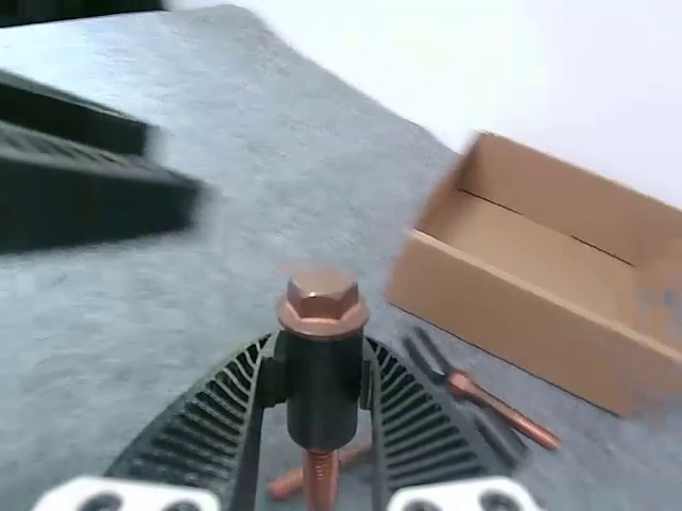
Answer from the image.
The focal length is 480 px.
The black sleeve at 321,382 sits 119 mm from the camera.
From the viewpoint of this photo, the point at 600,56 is 416 mm away.
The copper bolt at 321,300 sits 113 mm from the camera.
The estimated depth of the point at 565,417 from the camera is 316 mm.
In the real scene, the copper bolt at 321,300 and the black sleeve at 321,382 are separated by 22 mm, point to point.
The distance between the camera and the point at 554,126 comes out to 464 mm.
